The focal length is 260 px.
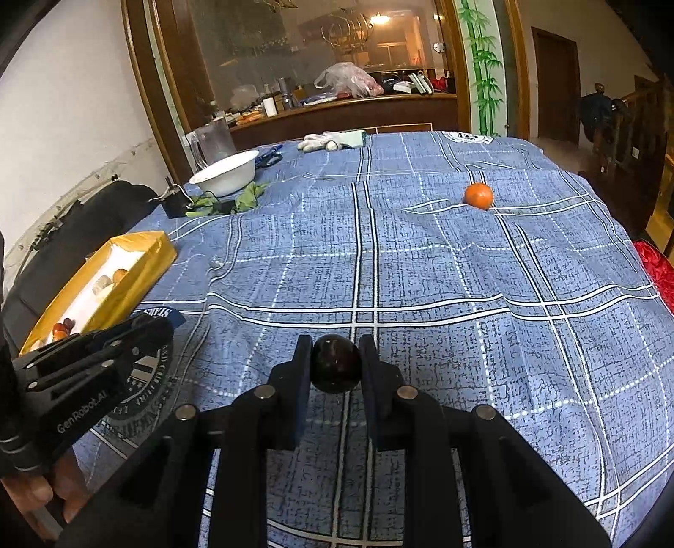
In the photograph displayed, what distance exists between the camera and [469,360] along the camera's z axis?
0.469 ft

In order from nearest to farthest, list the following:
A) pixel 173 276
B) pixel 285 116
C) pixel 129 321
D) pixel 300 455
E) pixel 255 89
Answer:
pixel 300 455 → pixel 129 321 → pixel 173 276 → pixel 285 116 → pixel 255 89

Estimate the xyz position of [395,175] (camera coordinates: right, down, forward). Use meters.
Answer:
(0.090, -0.152, 0.376)

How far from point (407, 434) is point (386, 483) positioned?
0.234 ft

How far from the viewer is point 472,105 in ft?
2.577

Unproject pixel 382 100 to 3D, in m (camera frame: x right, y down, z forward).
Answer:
(0.159, -0.599, 0.750)

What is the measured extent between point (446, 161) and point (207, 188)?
431mm

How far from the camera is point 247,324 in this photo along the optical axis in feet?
0.666

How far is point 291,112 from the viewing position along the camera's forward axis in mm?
830

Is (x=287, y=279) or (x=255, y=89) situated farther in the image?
(x=255, y=89)

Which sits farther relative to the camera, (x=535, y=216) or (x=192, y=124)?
(x=192, y=124)

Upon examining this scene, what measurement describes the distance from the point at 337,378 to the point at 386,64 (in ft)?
3.706

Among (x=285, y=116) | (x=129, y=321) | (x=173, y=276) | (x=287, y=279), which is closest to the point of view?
(x=129, y=321)

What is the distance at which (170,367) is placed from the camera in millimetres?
180

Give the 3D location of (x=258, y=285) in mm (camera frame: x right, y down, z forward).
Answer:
(-74, 11, 239)

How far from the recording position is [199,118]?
1027 millimetres

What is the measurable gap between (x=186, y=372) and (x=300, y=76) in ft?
3.855

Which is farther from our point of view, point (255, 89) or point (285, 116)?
point (255, 89)

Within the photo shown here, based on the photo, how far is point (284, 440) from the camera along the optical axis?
60 millimetres

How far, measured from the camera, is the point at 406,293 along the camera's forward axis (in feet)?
0.647

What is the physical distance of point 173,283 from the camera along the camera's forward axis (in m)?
0.273

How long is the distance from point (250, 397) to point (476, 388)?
0.417 ft

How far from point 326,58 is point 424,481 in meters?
1.211
